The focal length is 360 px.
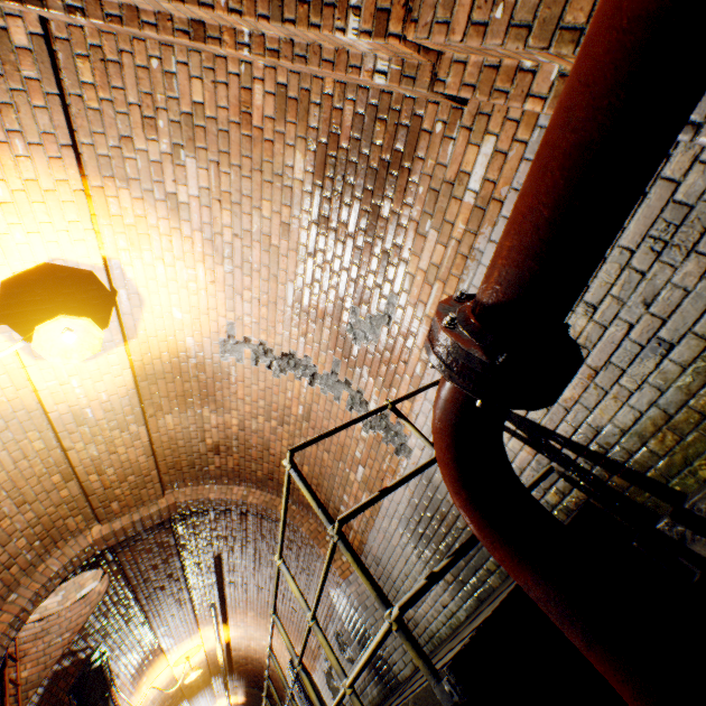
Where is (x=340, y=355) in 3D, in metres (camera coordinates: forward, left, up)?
(3.77, 0.14, -0.03)

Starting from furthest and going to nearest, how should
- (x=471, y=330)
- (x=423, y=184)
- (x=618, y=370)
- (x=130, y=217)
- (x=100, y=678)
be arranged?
(x=100, y=678)
(x=130, y=217)
(x=423, y=184)
(x=618, y=370)
(x=471, y=330)

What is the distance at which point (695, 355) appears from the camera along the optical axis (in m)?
1.66

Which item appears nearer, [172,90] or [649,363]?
[649,363]

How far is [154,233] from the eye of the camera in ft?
10.9

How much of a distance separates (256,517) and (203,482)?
4.21 feet

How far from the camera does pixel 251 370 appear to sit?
4.40 m

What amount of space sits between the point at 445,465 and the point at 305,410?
11.5 feet

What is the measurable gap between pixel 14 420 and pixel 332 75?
4.28 m

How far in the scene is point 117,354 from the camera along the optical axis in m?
3.78

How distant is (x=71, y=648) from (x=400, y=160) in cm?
840

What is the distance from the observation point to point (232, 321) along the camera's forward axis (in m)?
3.99

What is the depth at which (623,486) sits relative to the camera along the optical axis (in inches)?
80.9

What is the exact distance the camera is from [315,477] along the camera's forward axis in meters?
5.11

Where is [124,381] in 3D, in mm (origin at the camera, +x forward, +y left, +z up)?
(4010, 2556, -318)

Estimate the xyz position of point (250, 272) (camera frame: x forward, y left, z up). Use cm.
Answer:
(363, 104, 81)

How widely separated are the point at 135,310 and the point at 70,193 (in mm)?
1219

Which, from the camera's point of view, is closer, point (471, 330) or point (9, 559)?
point (471, 330)

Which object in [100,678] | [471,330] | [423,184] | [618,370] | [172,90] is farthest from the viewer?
[100,678]

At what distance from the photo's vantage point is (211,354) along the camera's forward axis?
14.0 feet

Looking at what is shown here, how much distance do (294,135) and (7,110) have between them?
6.21 feet

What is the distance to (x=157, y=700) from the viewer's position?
10.1 metres
